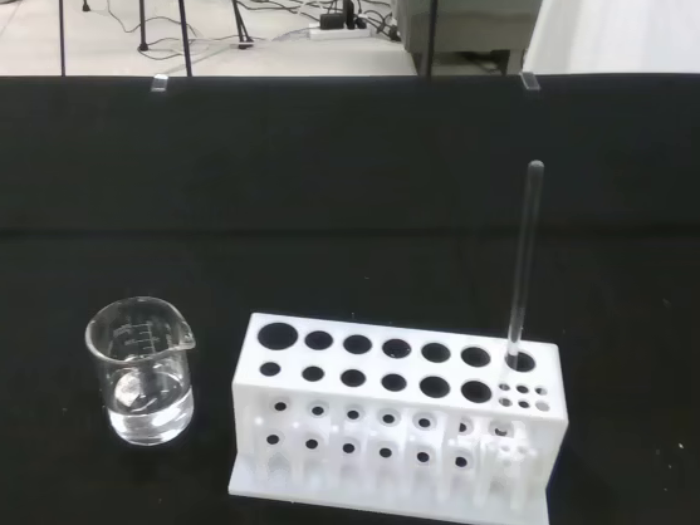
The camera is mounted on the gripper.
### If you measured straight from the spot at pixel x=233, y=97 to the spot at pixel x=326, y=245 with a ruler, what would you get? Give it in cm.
32.7 cm

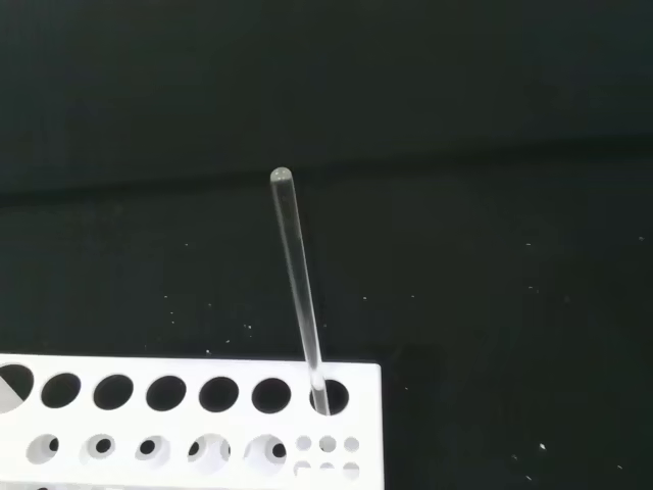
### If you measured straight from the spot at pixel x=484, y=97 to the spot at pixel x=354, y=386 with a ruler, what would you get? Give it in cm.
40.8 cm

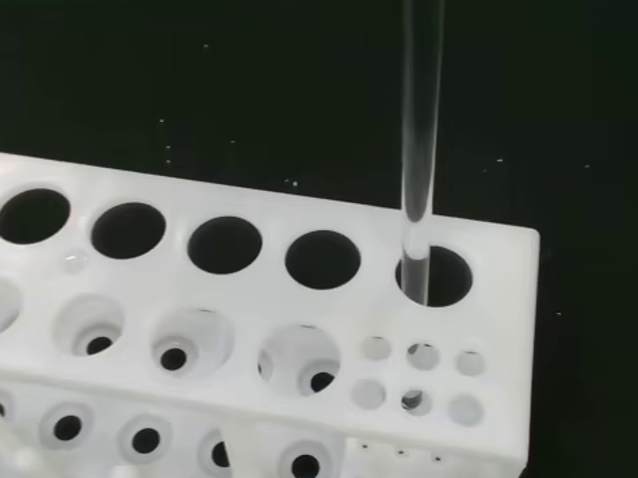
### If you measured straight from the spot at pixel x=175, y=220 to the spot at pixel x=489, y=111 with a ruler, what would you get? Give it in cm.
19.8 cm

